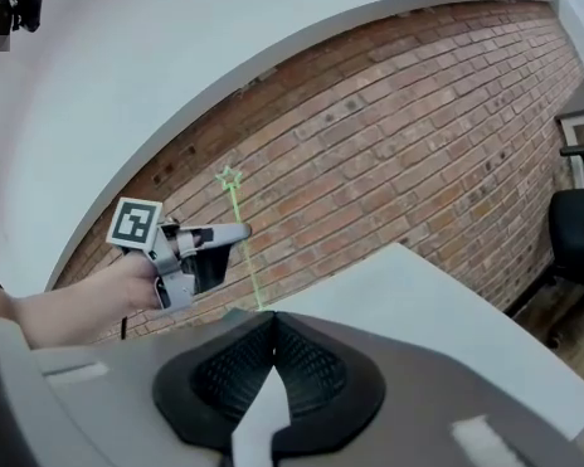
Check: pixel (189, 157) nearer than 99 cm to camera?
=> yep
Depth estimate for pixel (368, 217), please. [centimetres]
=> 58.0 cm
What's the z-distance of pixel (410, 137) from the camera (centimetres)?
=> 51.4 cm
Range to pixel (361, 243) (centimetres)?
=> 59.9 cm
What is the distance between the camera and pixel (439, 246) (centimetres)?
=> 58.0 cm
Measure pixel (273, 95) to pixel (189, 157), straight line. [centimetres]
=> 35.9 cm
In this picture, how far from the camera is pixel (273, 95) (centimetres)?
=> 51.5 cm
